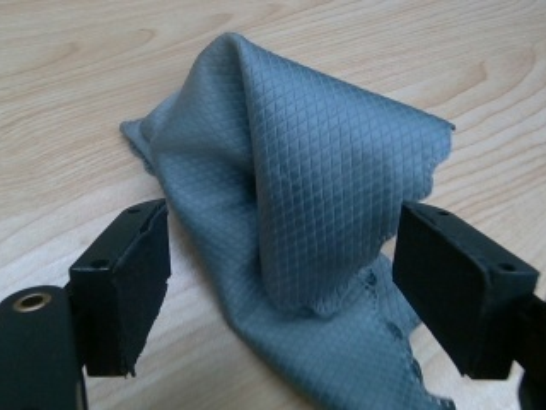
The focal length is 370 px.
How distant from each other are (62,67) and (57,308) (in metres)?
0.16

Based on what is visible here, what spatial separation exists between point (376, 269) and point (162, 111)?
0.349 ft

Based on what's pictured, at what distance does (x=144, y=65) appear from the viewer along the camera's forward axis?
0.626ft

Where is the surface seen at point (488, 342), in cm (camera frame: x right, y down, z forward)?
(3.9, 2.5, 7.0)

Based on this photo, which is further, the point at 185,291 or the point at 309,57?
the point at 309,57

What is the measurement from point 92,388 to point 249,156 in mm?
90

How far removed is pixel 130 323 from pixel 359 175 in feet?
0.24

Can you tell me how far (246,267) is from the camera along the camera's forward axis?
0.13 m

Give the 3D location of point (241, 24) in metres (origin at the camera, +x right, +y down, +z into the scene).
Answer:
(-0.019, -0.110, 0.225)

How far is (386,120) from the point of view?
96mm

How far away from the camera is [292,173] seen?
0.365ft

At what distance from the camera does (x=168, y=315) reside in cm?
12.8

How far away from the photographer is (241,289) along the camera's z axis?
0.13 meters

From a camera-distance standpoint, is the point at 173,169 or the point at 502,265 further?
the point at 173,169

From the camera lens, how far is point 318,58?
0.722ft

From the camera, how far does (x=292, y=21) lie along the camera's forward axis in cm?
23.6

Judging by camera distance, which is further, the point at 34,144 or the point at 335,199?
the point at 34,144

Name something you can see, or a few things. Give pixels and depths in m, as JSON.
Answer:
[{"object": "cloth", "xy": [311, 212], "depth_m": 0.114}]
